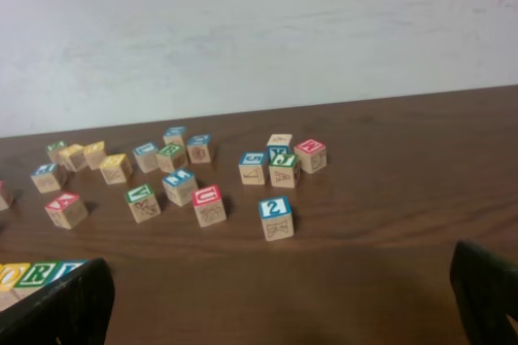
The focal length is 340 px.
For the blue-bordered cube seen at column 252, row 164, the width is 33 mm.
